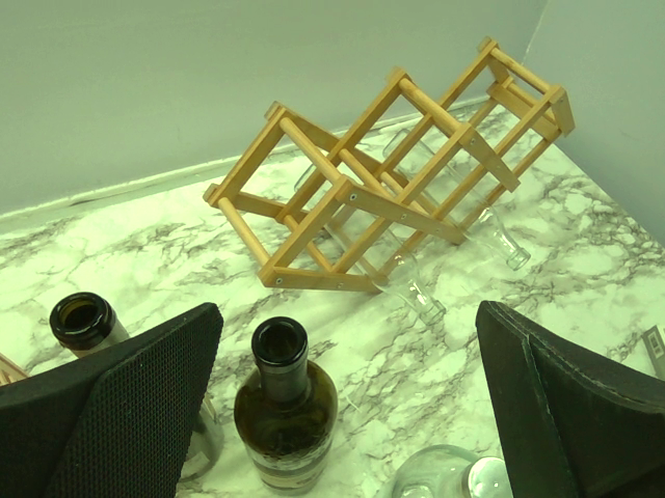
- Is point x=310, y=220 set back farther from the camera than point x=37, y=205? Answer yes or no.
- no
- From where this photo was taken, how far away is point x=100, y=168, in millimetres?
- around 658 mm
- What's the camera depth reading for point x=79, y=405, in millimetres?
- around 78 mm
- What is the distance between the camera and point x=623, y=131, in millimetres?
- around 734 mm
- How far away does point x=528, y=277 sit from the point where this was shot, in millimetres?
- around 629 mm
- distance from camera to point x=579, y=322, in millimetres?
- around 589 mm
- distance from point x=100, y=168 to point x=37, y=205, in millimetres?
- around 98 mm
